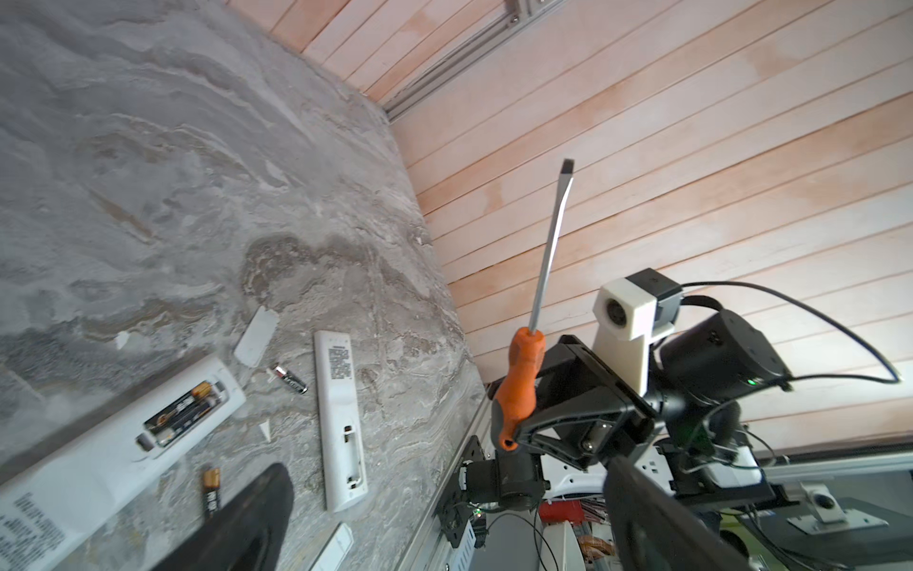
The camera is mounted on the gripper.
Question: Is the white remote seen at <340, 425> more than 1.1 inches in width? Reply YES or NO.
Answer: YES.

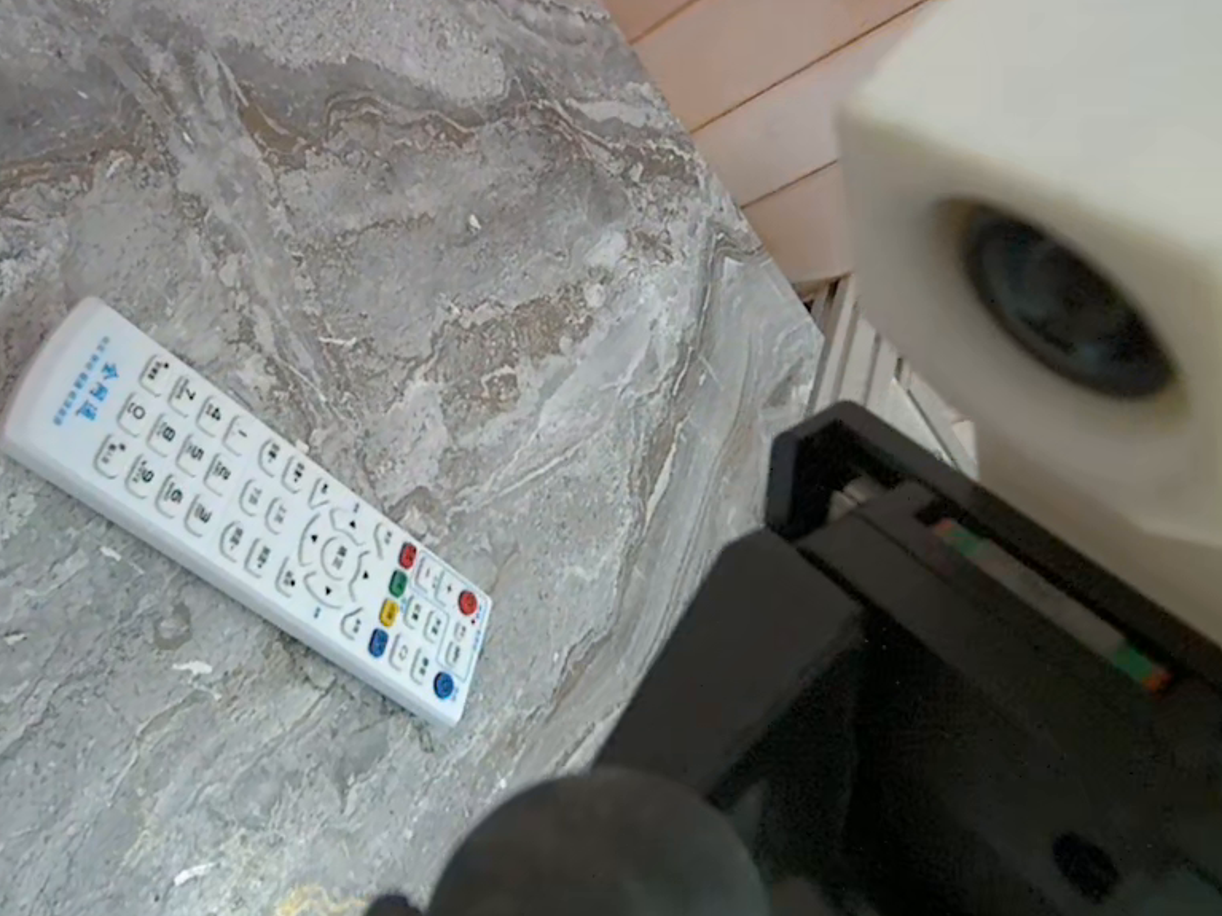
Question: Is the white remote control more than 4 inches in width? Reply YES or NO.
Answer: NO.

